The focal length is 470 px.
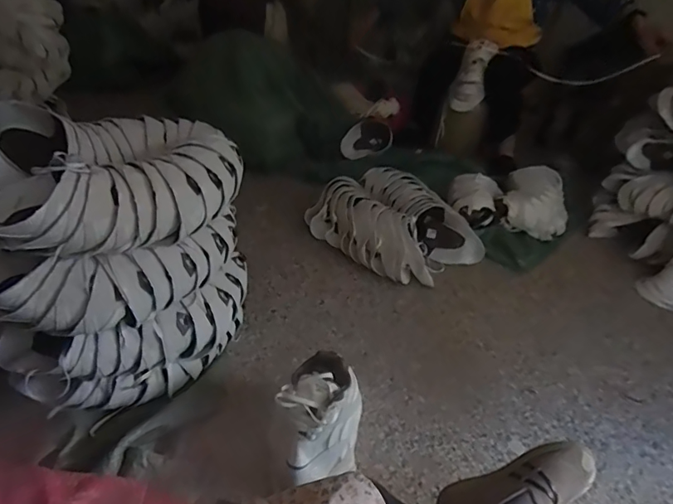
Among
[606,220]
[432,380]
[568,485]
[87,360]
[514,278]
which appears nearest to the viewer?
[568,485]

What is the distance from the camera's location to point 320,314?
1.183 meters

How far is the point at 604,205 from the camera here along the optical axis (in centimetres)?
165.5

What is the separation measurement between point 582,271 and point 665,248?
0.262 meters

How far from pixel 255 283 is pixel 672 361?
1.057 meters

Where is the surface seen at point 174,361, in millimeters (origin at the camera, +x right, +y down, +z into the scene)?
(-311, 209, 879)

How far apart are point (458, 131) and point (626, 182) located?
1.935 feet

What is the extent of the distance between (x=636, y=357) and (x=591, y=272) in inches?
13.80

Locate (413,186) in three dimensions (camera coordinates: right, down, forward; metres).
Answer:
(0.238, -0.203, 1.482)

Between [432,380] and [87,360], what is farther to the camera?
[432,380]

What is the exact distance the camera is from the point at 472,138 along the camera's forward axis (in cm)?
186.4

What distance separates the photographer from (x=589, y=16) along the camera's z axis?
6.295 feet

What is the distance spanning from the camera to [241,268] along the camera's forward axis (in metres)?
0.981

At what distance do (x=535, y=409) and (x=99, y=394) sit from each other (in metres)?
0.896

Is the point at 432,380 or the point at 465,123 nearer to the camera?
the point at 432,380

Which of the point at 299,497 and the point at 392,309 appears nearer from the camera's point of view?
the point at 299,497

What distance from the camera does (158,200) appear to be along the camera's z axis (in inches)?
27.90

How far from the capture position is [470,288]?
1.342 metres

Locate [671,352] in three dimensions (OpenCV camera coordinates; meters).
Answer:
(0.838, 0.253, 1.238)

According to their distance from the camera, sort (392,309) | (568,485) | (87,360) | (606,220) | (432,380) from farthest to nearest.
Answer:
1. (606,220)
2. (392,309)
3. (432,380)
4. (87,360)
5. (568,485)

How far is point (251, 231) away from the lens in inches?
56.92

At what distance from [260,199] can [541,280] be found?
920 millimetres

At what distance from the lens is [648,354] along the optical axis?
122.0cm
